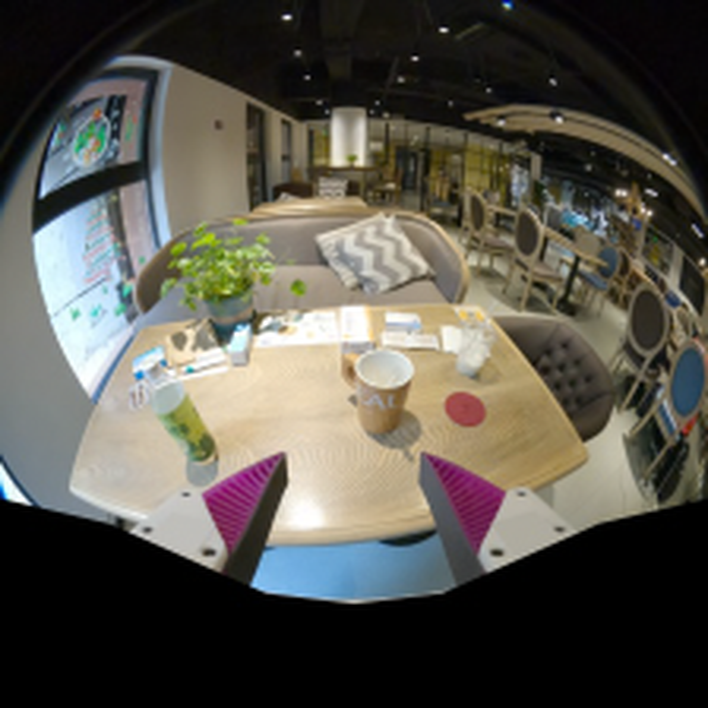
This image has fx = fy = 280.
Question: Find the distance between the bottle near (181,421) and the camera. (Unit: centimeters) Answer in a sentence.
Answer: Its depth is about 33.6 cm.

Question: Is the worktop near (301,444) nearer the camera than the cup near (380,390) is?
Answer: no

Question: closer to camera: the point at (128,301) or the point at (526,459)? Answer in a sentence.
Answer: The point at (526,459) is closer to the camera.

